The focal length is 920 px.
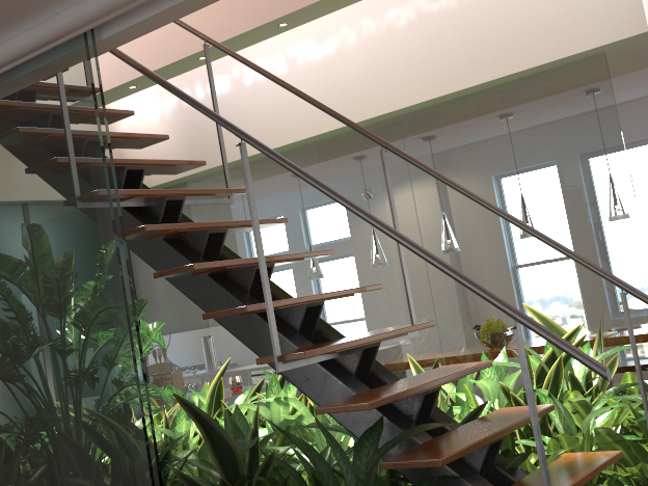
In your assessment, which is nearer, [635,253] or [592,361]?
[592,361]

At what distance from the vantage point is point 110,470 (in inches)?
115

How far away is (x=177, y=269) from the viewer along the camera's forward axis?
306 cm

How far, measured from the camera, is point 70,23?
279 cm

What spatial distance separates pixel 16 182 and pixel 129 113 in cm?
117

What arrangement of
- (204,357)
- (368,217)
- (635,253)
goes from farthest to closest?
(204,357), (635,253), (368,217)

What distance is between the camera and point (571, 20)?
4.33 meters

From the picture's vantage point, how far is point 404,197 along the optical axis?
5.12 meters

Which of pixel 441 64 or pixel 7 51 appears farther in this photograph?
pixel 441 64

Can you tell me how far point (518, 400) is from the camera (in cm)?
377

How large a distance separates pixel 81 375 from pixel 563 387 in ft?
6.94

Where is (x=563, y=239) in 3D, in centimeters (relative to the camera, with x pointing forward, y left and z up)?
(457, -119, 2)

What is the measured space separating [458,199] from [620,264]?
926 millimetres

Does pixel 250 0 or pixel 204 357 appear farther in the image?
pixel 204 357

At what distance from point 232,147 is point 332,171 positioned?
2.28 ft

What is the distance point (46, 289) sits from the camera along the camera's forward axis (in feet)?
10.1

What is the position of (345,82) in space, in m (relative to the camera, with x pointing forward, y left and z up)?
(5.14, -0.12, 0.90)

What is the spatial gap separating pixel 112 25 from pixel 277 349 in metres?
1.15

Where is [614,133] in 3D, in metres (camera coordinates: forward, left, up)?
(4.39, -1.39, 0.53)

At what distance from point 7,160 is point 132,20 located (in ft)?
2.35

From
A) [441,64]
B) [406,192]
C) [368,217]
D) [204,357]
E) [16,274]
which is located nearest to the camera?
[368,217]

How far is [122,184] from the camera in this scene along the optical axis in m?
3.69

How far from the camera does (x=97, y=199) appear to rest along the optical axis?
2.90m
